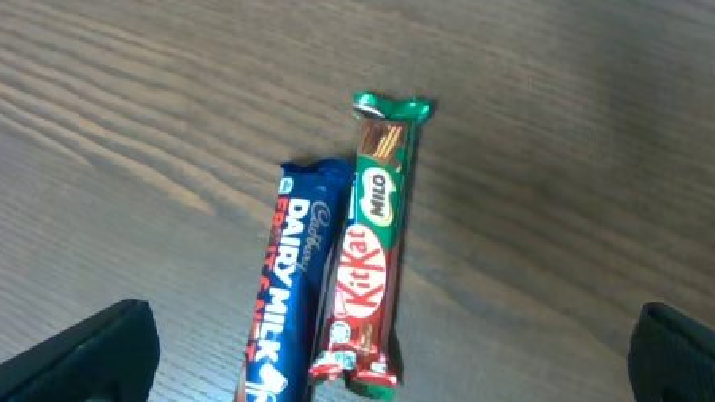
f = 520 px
Before grasping the KitKat bar at (350,358), what lateral and vertical alignment move is needed? Give it in centimetres.
1.6 cm left and 11.2 cm down

What distance separates the KitKat bar at (350,358) from the camera? Give it in centimetres.
~22.7 cm

